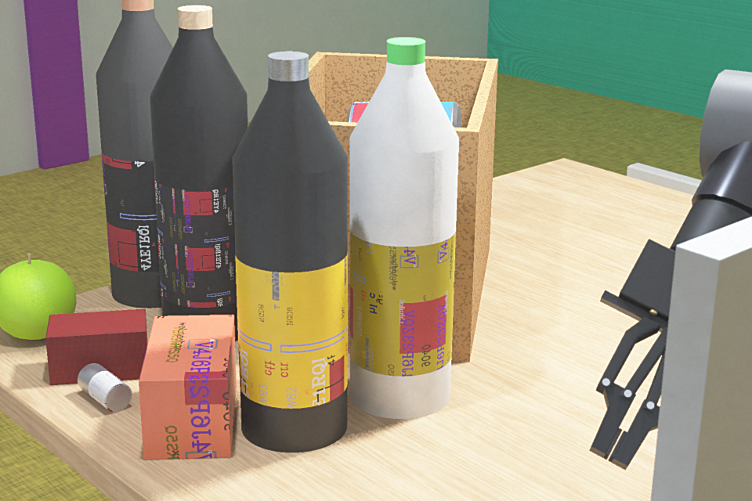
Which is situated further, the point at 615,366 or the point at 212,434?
the point at 212,434

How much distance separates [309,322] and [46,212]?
2.989m

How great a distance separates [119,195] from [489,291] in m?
0.394

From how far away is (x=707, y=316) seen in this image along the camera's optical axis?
48.6 cm

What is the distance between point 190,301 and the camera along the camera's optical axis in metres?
1.156

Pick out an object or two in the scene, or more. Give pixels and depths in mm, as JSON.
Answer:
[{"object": "box", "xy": [189, 387], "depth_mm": 956}, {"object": "bottle", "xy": [197, 170], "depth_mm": 1110}]

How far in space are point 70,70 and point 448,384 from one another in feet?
10.981

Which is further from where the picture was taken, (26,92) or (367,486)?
(26,92)

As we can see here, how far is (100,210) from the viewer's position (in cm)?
380.3

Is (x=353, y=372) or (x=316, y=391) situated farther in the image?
(x=353, y=372)

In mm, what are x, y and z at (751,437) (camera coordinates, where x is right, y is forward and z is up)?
(162, 535, -81)

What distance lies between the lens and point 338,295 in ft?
3.156

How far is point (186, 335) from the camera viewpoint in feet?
3.373

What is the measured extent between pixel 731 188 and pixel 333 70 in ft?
2.138

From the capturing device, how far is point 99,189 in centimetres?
399.0

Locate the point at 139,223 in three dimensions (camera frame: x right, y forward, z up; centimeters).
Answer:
(-23.4, 122.2, 2.7)

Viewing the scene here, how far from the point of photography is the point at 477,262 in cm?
117.4

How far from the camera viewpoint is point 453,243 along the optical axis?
1.016m
